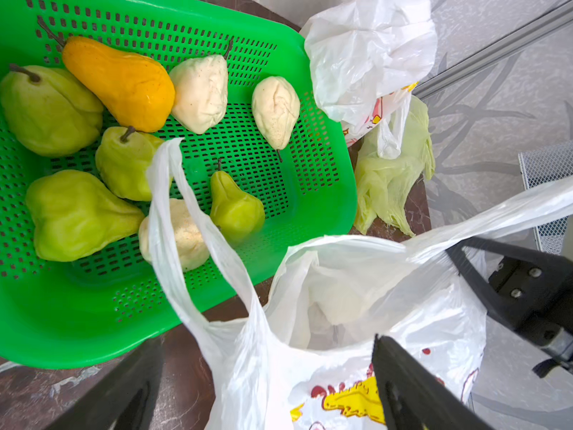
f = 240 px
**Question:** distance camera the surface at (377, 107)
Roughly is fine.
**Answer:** Approx. 37 centimetres.

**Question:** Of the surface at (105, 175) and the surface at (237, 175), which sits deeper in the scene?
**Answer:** The surface at (237, 175).

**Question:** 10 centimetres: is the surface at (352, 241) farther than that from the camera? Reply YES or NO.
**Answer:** YES.

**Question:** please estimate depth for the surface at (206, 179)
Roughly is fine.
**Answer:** Approx. 31 centimetres.

